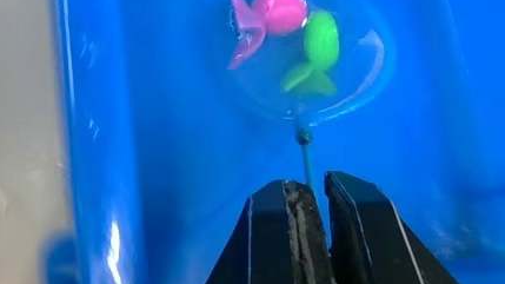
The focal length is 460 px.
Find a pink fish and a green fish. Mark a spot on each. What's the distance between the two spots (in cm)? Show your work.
Pink fish: pixel (274, 7), depth: about 16.3 cm
Green fish: pixel (317, 39), depth: about 16.8 cm
Difference across the image: about 1.8 cm
Depth difference = 16.8 - 16.3 = 0.5 cm
Total distance = sqrt(difference across the image^2 + depth difference^2) = sqrt(1.8^2 + 0.5^2) = 1.9 cm
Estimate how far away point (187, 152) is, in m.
0.153
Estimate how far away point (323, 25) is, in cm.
16.9
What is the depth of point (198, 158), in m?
0.154
